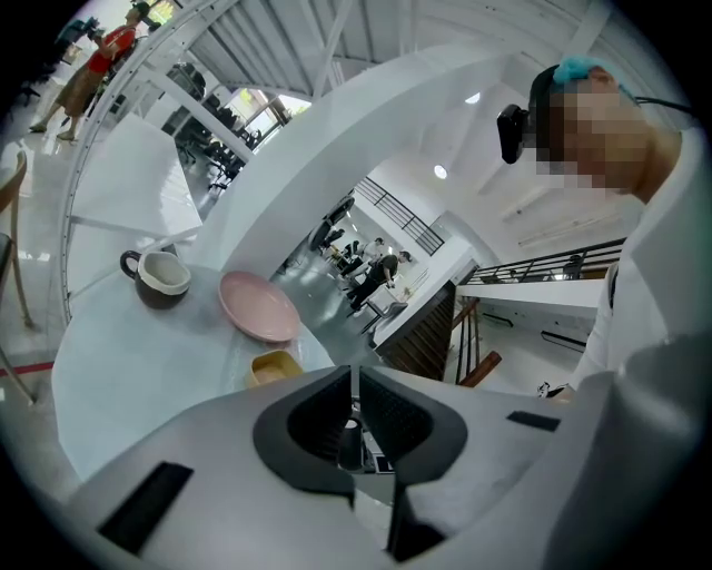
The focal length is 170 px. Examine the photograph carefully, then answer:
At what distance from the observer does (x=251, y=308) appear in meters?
0.41

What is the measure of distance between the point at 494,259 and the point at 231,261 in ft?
21.48

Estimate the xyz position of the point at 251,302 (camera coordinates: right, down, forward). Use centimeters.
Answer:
(-28.8, 5.0, 42.8)

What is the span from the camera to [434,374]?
244.1 centimetres

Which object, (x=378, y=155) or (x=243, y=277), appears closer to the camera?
(x=243, y=277)

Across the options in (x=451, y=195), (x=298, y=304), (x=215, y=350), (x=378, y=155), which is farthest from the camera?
(x=451, y=195)

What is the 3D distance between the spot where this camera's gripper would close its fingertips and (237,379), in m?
0.28

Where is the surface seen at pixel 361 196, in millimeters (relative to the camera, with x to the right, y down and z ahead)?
(226, -3198, 5705)

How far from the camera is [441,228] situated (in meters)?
5.13

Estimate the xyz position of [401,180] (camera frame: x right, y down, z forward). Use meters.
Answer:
(1.650, -3.698, 5.347)

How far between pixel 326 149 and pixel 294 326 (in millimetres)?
496

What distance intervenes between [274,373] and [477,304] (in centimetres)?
463.6

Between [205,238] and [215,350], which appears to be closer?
[215,350]

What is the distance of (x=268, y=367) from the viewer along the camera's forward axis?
31.8 cm

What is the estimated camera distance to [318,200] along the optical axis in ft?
1.69

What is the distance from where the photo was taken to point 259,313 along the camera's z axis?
42.3 cm

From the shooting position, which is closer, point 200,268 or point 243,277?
point 200,268

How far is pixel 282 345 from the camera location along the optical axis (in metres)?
0.41

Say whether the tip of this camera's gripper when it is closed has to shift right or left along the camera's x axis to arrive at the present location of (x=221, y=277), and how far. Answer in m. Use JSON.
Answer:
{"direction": "left", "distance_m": 0.332}

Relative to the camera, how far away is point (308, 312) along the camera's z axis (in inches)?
72.16

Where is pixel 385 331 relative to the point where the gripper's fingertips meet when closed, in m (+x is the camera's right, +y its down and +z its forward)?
(0.421, 0.603, 2.174)

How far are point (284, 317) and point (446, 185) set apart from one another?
6486 millimetres

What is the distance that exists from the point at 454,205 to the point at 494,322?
3.82m

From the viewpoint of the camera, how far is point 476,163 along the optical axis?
140.02 inches

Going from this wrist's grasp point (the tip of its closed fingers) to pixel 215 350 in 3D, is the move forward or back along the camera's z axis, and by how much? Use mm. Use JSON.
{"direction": "forward", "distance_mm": 139}

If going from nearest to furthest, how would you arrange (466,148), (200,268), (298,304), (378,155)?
(200,268), (378,155), (298,304), (466,148)

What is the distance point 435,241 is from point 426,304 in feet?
13.10
